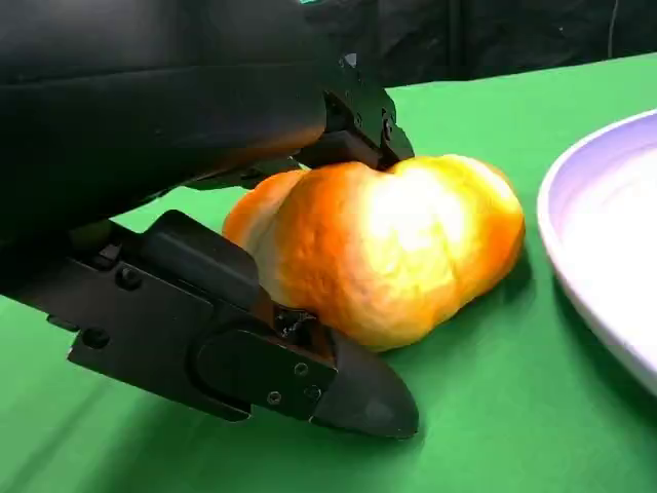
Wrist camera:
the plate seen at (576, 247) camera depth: 13.7 cm
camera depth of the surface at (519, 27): 67.4 cm
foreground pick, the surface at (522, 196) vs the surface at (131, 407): the surface at (131, 407)
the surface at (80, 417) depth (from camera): 13.4 cm
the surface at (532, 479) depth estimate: 8.8 cm
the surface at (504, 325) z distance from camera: 12.7 cm
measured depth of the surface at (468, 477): 9.2 cm
